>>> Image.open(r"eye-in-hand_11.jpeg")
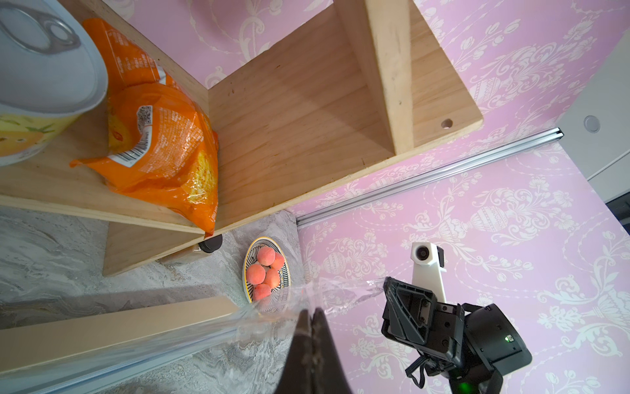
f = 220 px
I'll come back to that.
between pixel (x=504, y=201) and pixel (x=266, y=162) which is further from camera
Pixel (x=504, y=201).
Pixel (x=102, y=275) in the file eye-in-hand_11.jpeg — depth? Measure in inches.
12.4 inches.
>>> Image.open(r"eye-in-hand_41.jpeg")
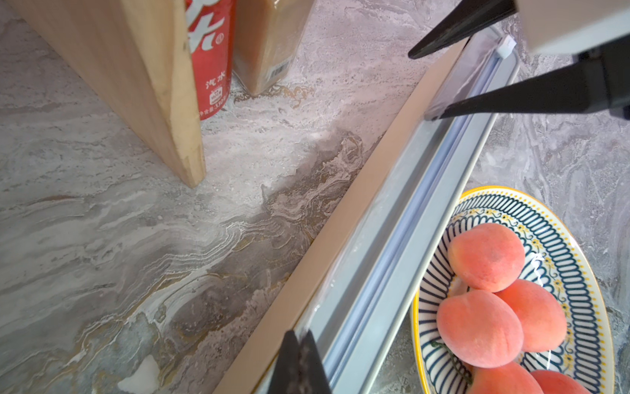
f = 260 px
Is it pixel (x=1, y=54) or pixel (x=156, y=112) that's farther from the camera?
Pixel (x=1, y=54).
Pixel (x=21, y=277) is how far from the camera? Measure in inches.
5.2 inches.
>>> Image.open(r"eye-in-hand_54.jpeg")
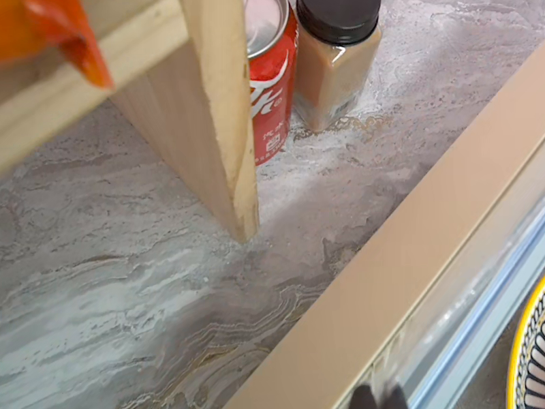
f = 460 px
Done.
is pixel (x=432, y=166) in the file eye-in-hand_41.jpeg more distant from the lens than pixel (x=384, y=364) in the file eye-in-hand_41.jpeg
No.
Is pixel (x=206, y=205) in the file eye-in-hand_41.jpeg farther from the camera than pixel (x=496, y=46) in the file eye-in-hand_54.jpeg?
No.
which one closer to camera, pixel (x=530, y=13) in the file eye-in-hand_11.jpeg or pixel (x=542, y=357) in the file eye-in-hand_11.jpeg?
Pixel (x=530, y=13) in the file eye-in-hand_11.jpeg.
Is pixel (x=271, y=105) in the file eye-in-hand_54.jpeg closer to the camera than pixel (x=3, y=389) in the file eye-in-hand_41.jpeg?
No.
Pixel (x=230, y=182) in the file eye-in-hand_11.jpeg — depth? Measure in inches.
10.0 inches.
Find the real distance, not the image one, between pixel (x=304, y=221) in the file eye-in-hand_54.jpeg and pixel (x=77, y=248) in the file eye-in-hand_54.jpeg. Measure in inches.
5.0 inches.
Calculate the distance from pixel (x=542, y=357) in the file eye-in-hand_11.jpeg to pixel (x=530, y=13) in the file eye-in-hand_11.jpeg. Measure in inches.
30.2 inches.
